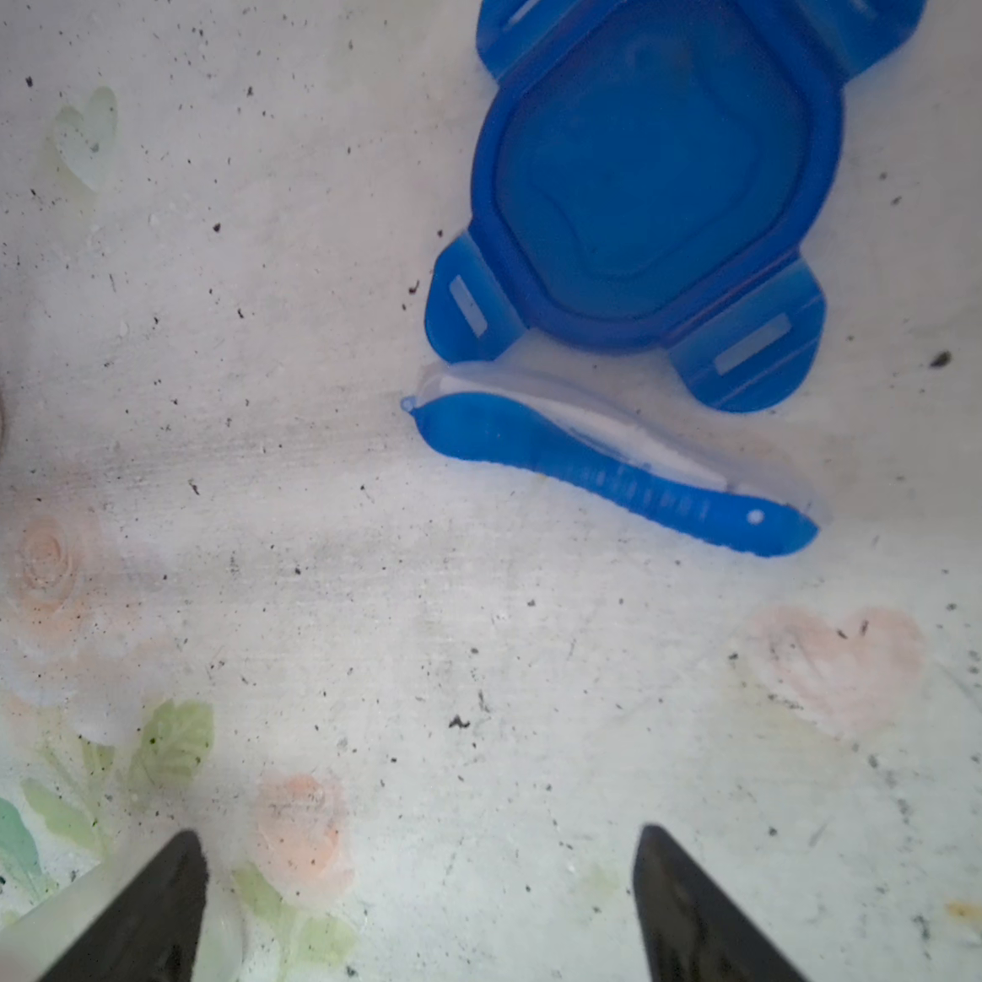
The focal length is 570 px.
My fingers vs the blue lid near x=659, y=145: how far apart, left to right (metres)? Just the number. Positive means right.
0.06
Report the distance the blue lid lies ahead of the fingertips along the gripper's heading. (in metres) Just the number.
0.11
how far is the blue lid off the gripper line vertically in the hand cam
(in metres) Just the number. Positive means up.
0.10
